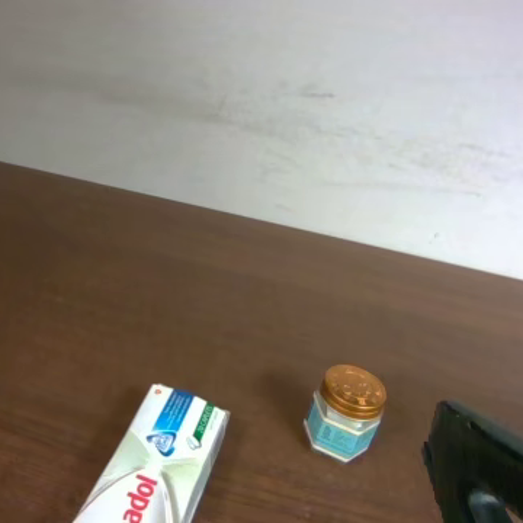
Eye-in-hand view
**Question:** How far does the TCP still need to travel forward to reach the level of the gold-lidded jar at <350, 397>?
**Answer:** 6.0 inches

**Question:** I need to line up with the gold-lidded jar at <350, 397>. How far sideways?
**Answer:** 3.5 inches to the right

